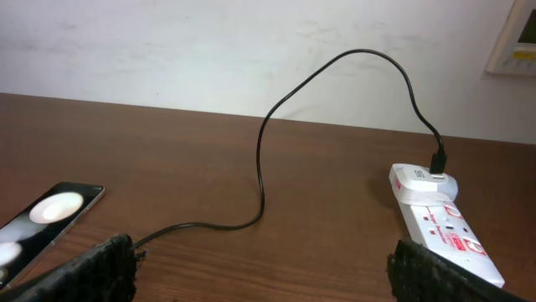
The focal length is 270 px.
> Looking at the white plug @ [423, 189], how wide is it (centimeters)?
~5.0 cm
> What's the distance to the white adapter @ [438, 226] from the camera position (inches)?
~12.2 in
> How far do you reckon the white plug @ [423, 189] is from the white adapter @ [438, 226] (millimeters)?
~46 mm
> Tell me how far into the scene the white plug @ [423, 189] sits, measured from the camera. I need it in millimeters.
~330 mm
